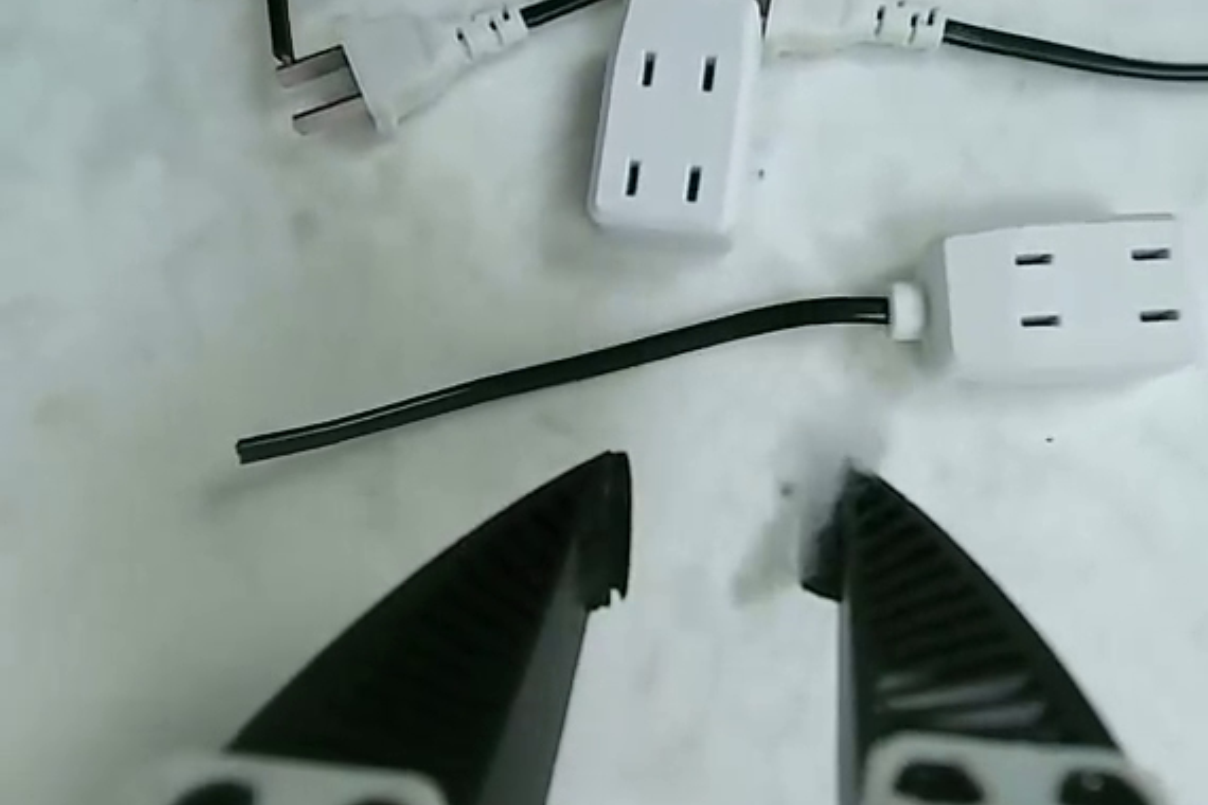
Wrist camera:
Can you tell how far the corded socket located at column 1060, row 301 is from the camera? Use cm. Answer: About 17.6 cm
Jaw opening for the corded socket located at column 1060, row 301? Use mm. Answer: About 29 mm
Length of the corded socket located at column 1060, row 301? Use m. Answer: About 0.053 m
